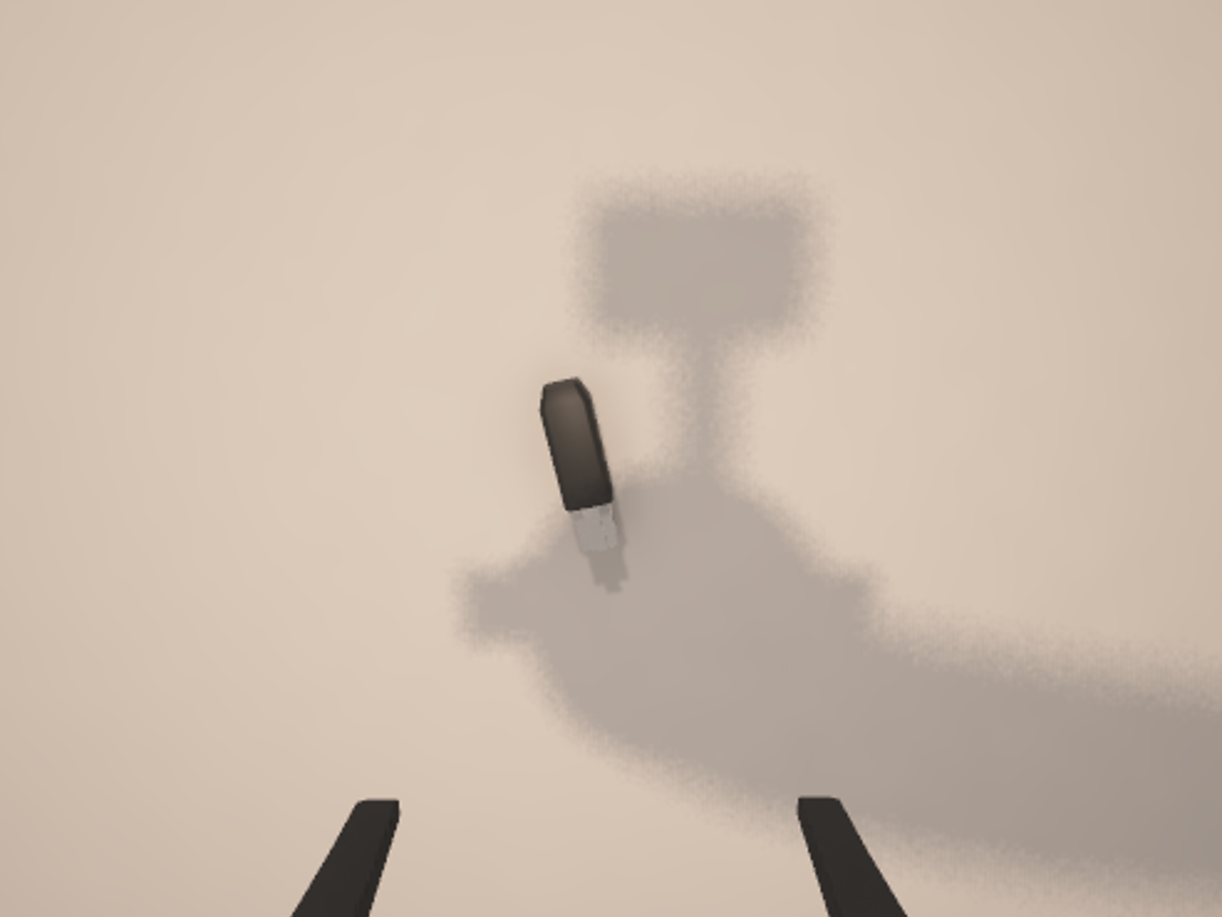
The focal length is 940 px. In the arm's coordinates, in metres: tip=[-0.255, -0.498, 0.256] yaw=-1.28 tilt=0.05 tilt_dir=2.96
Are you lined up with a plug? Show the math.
Plug: pixel (578, 462)
Spot straight below the gripper: (610, 469)
Error right in the picture ≈ -0.010 m
Error up in the picture ≈ 0.006 m
Picture right, in the arm's axes = (cos(yaw), sin(yaw)) = (cos(-1.28), sin(-1.28)) = (0.287, -0.958)
Picture up, in the arm's axes = (-sin(yaw), cos(yaw)) = (0.958, 0.287)
Move = error right · picture right + error up · picture up = -0.010 · (0.287, -0.958) + 0.006 · (0.958, 0.287) = (0.003, 0.011) m
New position = tip + move = (-0.255, -0.498) + (0.003, 0.011) = (-0.252, -0.487) m
Length of the move = √(0.003² + 0.011²) = 0.011 m
Lined up (within 0.02 m)? 0.011 < 0.02, so yes
